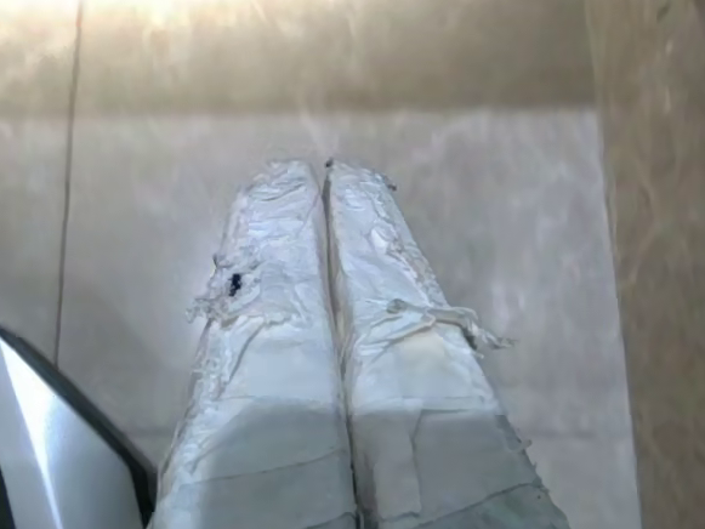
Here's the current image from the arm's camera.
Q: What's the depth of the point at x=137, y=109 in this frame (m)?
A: about 0.809 meters
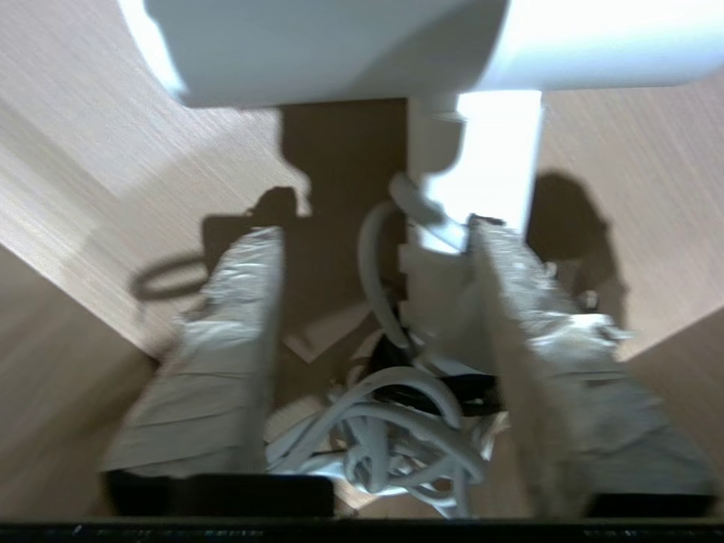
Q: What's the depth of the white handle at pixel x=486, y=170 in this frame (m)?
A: about 0.123 meters
